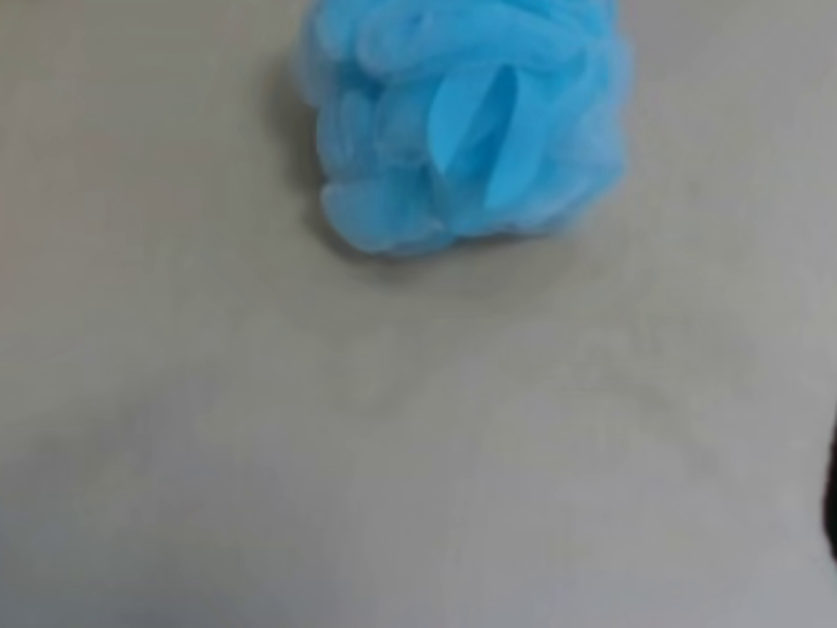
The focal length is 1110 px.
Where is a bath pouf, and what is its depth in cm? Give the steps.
Position in the image: (463, 62)
Endpoints: (312, 104), (628, 52)
Apparent size = √((628 - 312)² + (104 - 52)²) = 320 px
Real size ≈ 12.5 cm
Depth = focal length · real size / apparent size = 1110 · 12.5 / 320 = 43.4 cm
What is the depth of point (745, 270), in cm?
46.0
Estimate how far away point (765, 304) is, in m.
0.45
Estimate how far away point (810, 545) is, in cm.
39.2
